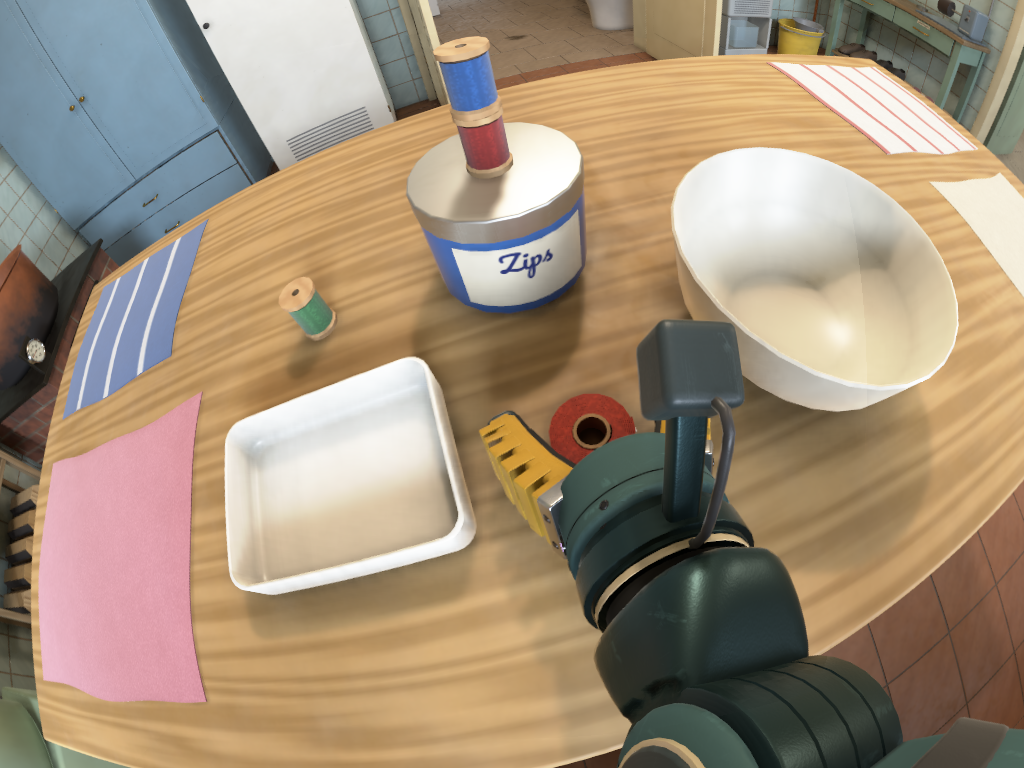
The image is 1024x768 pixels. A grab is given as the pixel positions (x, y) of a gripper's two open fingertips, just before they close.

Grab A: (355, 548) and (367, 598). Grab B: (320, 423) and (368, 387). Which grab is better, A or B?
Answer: A

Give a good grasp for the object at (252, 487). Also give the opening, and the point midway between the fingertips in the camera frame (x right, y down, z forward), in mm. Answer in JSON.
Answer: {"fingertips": [[318, 384], [342, 441]], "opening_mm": 54, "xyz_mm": [-129, 20, 301]}

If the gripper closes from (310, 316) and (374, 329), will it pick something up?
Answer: No

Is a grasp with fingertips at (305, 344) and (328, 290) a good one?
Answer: Yes

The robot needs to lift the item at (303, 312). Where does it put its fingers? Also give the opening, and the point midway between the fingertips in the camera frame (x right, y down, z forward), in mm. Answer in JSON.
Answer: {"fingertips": [[290, 337], [338, 295]], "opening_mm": 53, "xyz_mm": [-162, -55, 342]}

